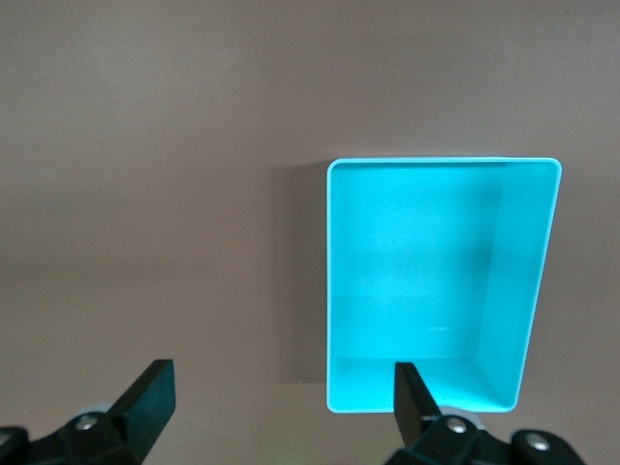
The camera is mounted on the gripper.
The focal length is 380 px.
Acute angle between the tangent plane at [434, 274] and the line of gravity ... 89 degrees
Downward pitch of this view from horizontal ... 74 degrees
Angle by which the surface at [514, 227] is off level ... 88 degrees
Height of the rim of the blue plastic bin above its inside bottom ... 3.8 in
